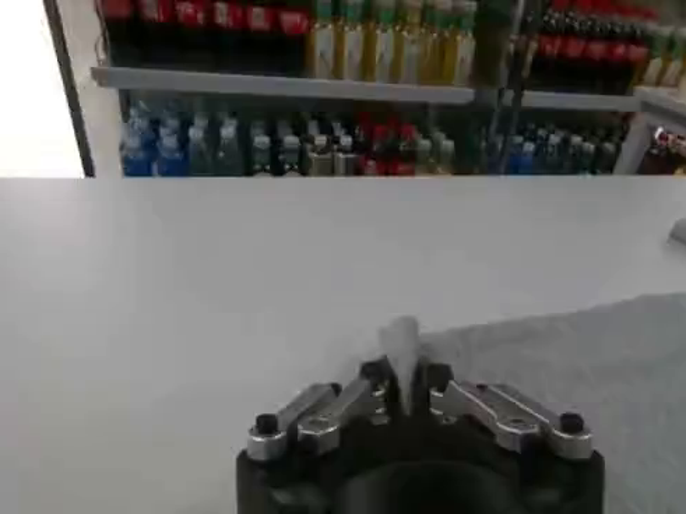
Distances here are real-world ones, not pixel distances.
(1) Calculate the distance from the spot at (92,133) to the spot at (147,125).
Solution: 10.9 cm
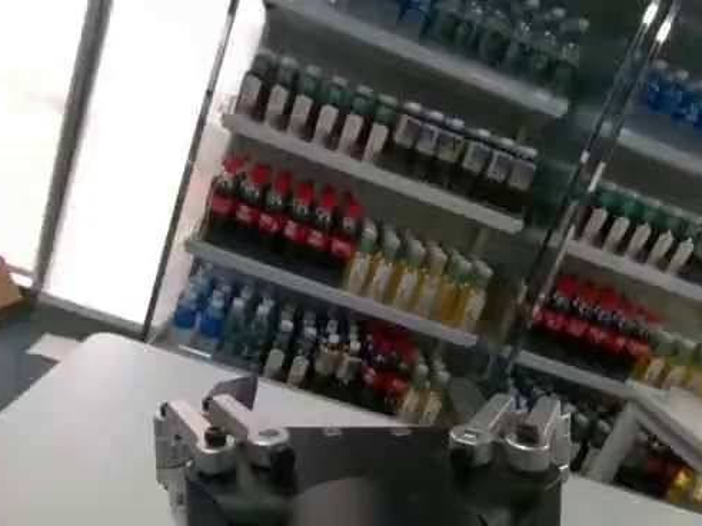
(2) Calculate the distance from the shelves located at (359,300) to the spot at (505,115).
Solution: 77.1 cm
